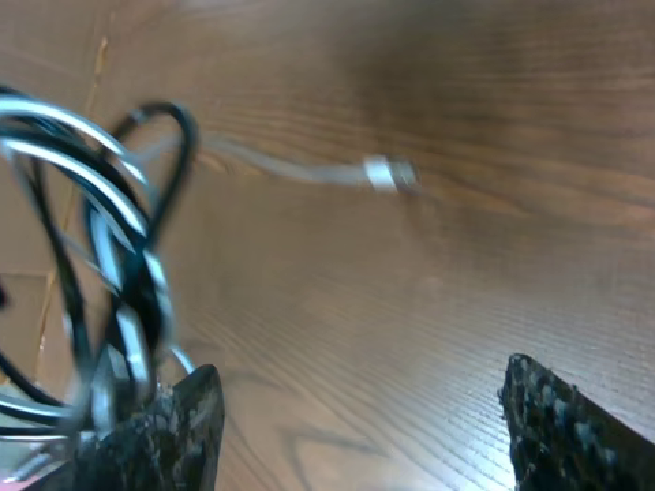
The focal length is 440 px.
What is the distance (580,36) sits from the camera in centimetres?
25.0

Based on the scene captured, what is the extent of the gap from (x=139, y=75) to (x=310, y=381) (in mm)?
594

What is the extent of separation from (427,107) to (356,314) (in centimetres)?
16.5

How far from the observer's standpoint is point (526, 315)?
0.832 feet

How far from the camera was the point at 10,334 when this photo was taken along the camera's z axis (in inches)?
33.81

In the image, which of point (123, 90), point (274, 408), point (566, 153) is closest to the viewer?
point (566, 153)

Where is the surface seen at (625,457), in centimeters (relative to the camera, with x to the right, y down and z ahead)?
(3.8, 2.7, 5.4)

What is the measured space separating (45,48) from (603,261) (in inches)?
37.00

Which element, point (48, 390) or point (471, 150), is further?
point (48, 390)

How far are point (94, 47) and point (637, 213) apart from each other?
94.3 centimetres

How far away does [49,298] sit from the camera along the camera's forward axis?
0.885m

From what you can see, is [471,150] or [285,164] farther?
[285,164]

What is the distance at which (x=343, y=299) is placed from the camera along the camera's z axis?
0.356 m

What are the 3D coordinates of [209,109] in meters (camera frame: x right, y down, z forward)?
(-0.143, -0.166, 0.549)

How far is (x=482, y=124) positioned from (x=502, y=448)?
7.98 inches

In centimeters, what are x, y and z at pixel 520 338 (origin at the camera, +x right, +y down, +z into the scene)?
(11.4, 5.5, 25.4)

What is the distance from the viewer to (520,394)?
0.084 metres

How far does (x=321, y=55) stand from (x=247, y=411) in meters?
0.343

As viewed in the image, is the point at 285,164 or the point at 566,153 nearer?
the point at 566,153

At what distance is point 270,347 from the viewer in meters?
0.412

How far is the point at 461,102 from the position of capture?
0.301 metres

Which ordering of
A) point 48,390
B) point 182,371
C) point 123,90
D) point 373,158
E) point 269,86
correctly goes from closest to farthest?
point 373,158 < point 269,86 < point 182,371 < point 123,90 < point 48,390

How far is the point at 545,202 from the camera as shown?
25.4 centimetres
